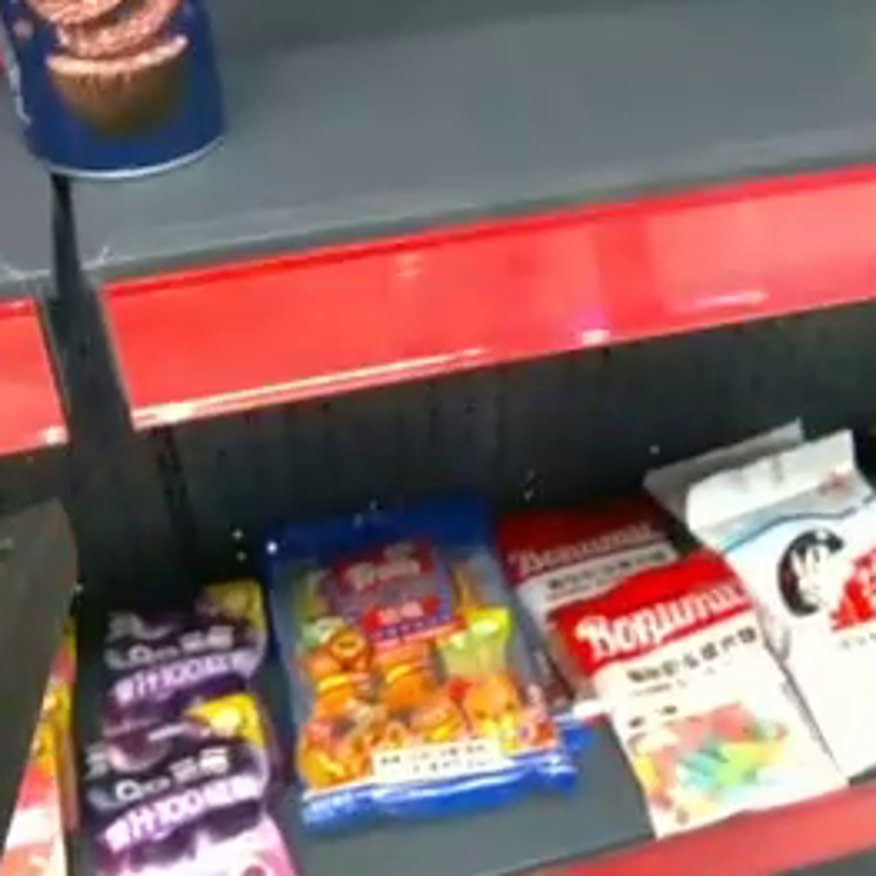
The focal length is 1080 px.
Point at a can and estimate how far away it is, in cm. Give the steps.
Pixel: (101, 38)
Edge pixels: (11, 76), (218, 76)
Span in pixels = 218 − 11 = 207 px
True span ≈ 6.1 cm
Distance from the camera = focal length × true span / span in pixels = 1080 × 6.1 / 207 = 31.8 cm
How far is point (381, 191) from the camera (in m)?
0.308
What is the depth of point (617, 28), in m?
0.405
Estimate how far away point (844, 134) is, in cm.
32.5
